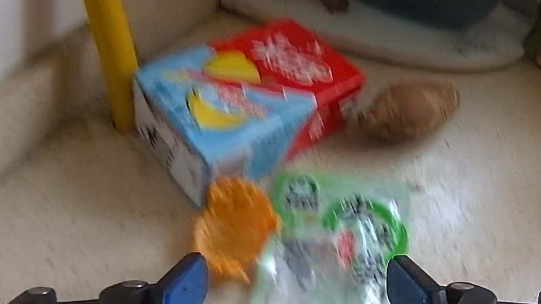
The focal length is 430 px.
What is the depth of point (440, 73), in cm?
32.0
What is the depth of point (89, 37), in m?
0.202
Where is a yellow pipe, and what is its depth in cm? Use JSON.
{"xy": [106, 21], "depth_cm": 17.7}
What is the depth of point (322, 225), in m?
0.206
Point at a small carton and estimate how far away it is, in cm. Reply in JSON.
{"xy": [237, 107], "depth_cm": 19.5}
